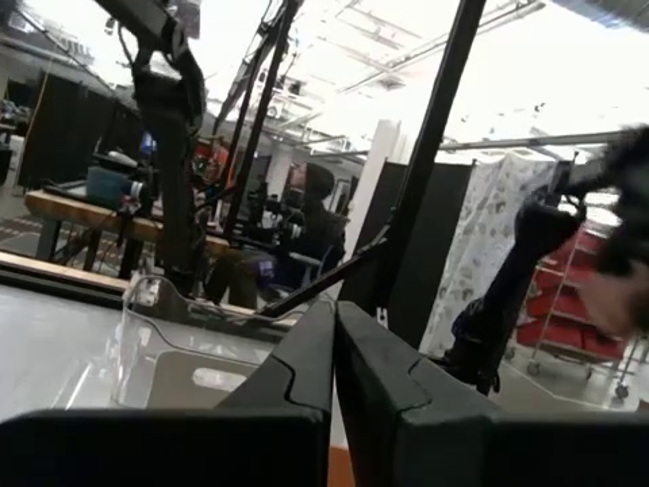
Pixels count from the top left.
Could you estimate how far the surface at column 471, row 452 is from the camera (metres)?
0.042
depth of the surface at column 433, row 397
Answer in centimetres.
6.2
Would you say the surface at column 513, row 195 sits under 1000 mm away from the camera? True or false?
False.
